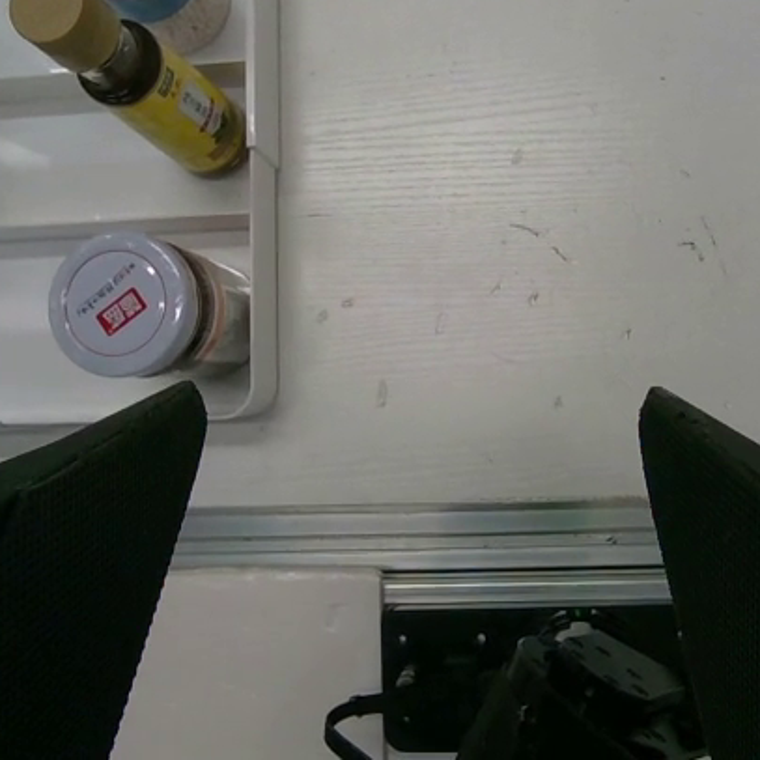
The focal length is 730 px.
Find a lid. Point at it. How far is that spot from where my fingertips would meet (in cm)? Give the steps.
Where the fingertips would meet: at (419, 404), depth ~ 14.9 cm
Lid: at (124, 310), depth ~ 29.8 cm
Forward = object depth - fingertip depth = 29.8 - 14.9 = 14.9 cm
Right of the fingertips ~ -12.7 cm
Down from the fingertips ~ -2.2 cm
Total distance = sqrt(forward**2 + right**2 + down**2) = sqrt(14.9**2 + (-12.7)**2 + (-2.2)**2) = 19.7 cm
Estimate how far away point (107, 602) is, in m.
0.11
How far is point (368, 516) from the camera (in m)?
0.38
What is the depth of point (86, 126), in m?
0.41
